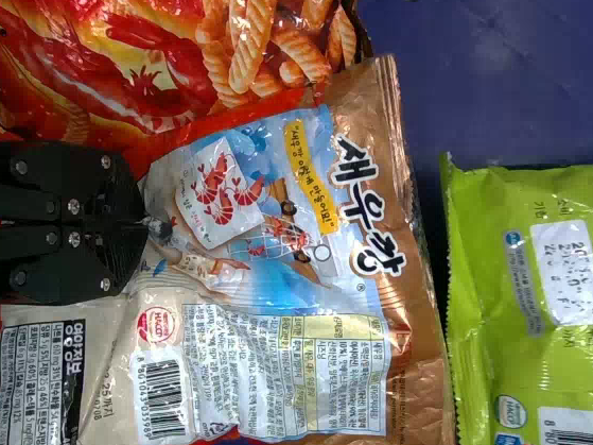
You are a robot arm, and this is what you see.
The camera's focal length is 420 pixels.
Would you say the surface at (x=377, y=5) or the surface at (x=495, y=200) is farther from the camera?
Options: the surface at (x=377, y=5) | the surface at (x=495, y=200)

the surface at (x=377, y=5)

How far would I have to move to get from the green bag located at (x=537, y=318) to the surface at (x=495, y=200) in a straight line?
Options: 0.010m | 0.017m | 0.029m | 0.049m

0.049m

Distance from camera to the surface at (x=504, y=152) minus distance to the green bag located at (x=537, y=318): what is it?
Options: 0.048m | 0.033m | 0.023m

0.048m

